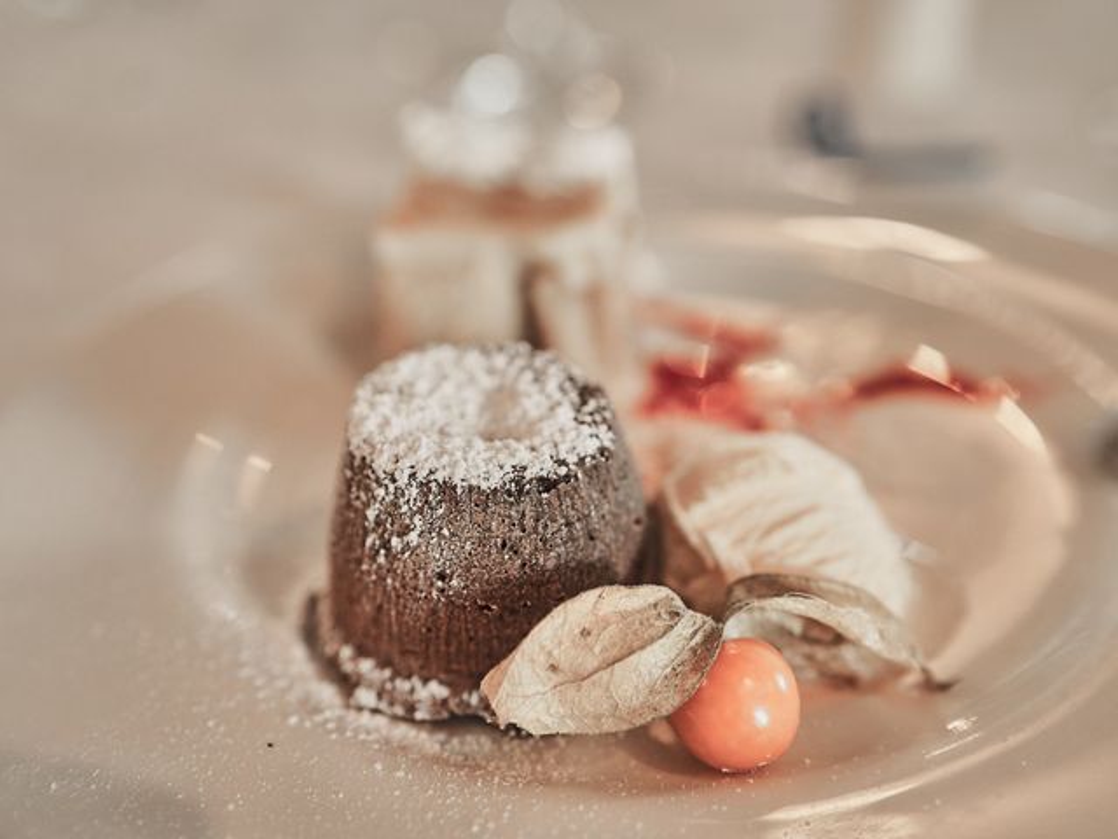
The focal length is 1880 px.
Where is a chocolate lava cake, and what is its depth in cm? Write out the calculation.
Position in the image: (467, 521)
Opposite edges: (362, 707), (558, 360)
Size in pixels = sqrt((558 - 362)^2 + (707 - 360)^2) = 399 px
Physical size: about 5.8 cm
Distance from the camera = focal length * physical size / size in pixels = 1880 * 5.8 / 399 = 27.3 cm
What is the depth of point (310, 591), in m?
0.30
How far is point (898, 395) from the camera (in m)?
0.35
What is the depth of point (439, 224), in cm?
35.2
